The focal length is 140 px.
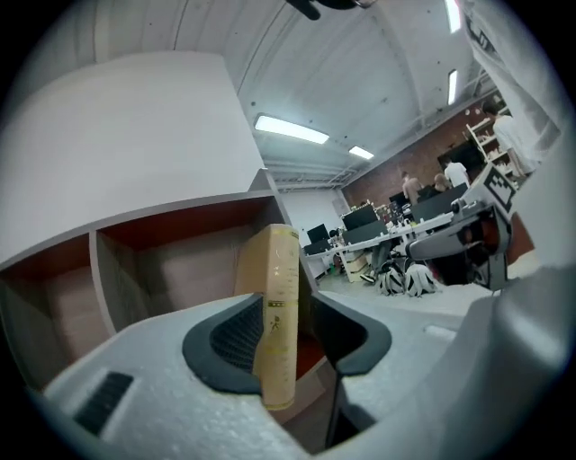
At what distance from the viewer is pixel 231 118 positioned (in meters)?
0.404

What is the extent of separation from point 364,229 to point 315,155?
201.0cm

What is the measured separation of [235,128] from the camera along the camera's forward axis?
395mm

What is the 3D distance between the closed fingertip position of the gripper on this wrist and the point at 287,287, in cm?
3.1

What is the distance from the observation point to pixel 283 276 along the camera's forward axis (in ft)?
0.460

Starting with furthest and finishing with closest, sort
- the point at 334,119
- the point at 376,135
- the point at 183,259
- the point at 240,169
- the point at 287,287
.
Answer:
the point at 376,135 → the point at 334,119 → the point at 240,169 → the point at 183,259 → the point at 287,287

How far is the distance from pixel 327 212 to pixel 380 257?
2.634 meters

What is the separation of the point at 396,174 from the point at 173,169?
5.020 m

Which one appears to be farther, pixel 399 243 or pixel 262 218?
pixel 399 243

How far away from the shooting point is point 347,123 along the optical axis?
2.128m

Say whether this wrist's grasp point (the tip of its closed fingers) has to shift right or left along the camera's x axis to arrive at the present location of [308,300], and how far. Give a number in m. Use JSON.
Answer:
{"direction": "right", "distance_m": 0.024}

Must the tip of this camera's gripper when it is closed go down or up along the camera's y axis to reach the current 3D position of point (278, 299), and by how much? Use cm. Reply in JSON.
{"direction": "down", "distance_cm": 2.3}

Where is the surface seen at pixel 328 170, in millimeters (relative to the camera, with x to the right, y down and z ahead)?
(1170, -1607, 3645)

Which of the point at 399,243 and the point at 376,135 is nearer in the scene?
the point at 399,243

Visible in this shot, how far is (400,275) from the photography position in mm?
1432

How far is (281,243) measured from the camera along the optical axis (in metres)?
0.151

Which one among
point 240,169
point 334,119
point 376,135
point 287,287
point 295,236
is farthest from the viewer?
point 376,135

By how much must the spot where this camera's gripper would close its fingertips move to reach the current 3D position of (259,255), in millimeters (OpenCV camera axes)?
(-44, -16, 56)

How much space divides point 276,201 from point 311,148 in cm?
292.7

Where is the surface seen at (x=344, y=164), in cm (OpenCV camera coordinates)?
(174.7, -191.4, 384.4)

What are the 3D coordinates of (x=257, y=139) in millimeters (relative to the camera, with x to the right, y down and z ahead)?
(-465, -1333, 1857)

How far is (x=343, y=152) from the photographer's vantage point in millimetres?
2871

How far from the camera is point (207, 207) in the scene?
0.545 ft

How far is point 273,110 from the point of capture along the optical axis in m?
1.504

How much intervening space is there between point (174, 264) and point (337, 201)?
5310 millimetres

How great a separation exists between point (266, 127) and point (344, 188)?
14.596 ft

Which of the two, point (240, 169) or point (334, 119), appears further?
point (334, 119)
